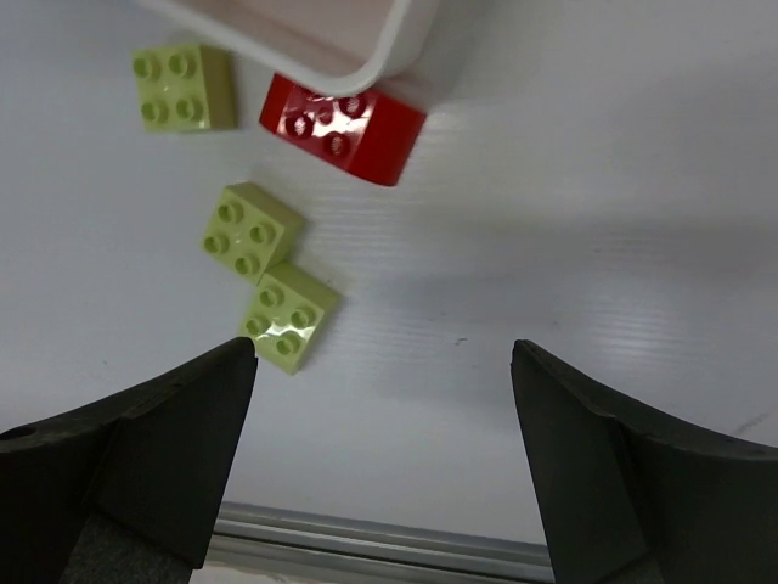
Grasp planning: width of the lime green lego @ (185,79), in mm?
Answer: 37 mm
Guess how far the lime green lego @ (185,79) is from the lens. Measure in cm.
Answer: 18.5 cm
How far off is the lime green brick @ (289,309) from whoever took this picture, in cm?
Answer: 20.6 cm
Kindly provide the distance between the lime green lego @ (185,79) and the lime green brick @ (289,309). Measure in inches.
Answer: 3.9 in
